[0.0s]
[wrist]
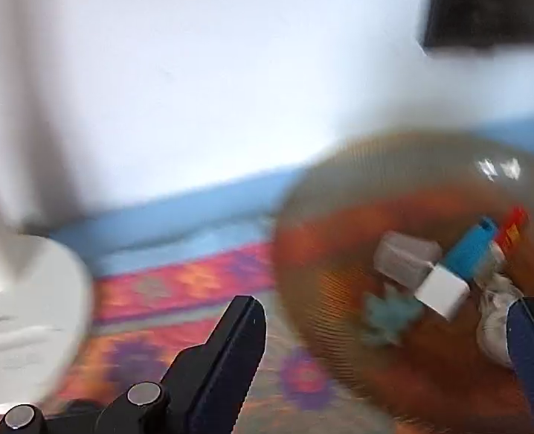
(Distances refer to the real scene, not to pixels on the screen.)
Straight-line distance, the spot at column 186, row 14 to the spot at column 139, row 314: 224 millimeters.
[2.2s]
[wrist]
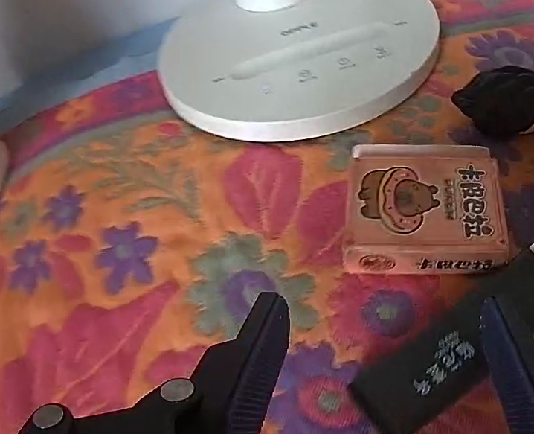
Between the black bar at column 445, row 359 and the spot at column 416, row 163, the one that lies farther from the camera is the spot at column 416, row 163.
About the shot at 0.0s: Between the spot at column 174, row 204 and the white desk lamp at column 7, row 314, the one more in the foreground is the white desk lamp at column 7, row 314.
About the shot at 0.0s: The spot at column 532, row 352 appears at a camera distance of 87 millimeters.
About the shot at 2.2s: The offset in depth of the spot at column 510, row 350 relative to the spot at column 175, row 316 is -84 millimeters.
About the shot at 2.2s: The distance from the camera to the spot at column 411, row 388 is 120 millimeters.
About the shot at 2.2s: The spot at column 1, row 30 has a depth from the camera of 282 millimeters.
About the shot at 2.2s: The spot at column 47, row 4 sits 281 millimeters from the camera.
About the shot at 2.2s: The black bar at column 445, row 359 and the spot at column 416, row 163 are 71 millimeters apart.
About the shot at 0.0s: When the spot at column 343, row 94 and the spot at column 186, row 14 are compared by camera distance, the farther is the spot at column 343, row 94.
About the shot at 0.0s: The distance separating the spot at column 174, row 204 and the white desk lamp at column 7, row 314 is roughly 185 millimeters.
